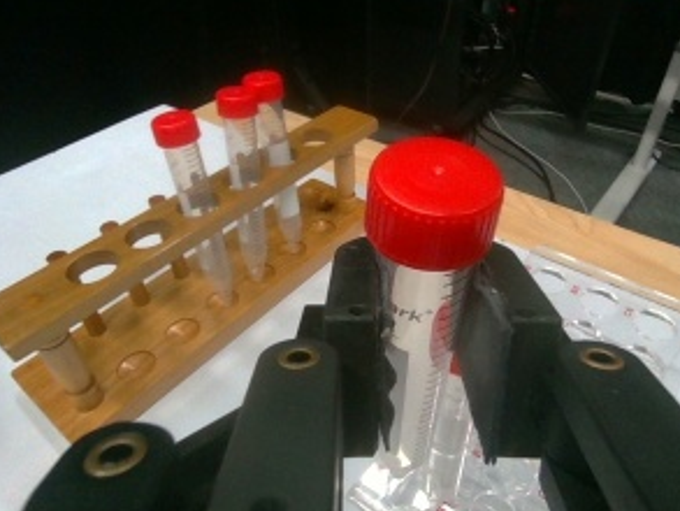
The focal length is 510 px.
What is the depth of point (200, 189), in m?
0.25
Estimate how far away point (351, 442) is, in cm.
8.2
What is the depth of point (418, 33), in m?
1.41
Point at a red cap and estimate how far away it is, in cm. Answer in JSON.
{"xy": [435, 177], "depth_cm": 6.4}
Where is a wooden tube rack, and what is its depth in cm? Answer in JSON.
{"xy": [112, 337], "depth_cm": 28.4}
